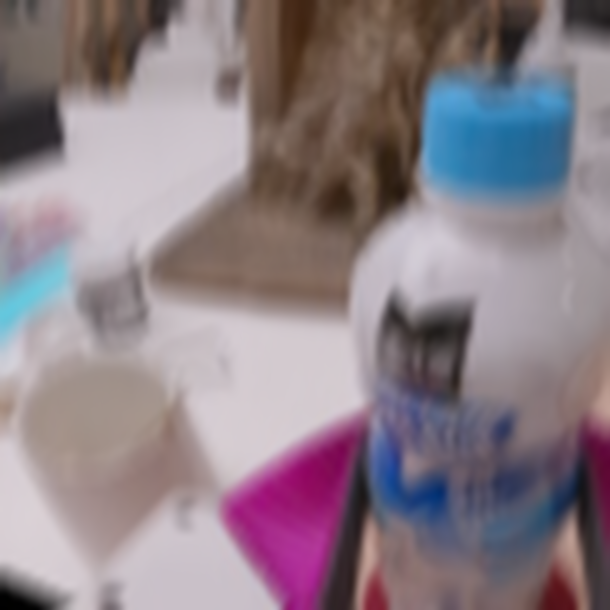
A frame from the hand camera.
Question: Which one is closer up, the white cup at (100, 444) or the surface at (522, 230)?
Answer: The surface at (522, 230).

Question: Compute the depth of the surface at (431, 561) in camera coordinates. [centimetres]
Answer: 13.3 centimeters.

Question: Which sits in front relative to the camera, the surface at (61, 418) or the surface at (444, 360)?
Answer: The surface at (444, 360).

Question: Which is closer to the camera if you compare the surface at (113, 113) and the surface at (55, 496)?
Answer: The surface at (55, 496).

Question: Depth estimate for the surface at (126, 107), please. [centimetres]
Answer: 118.1 centimeters.

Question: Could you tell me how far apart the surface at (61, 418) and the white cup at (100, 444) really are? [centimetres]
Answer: 2.6 centimeters.

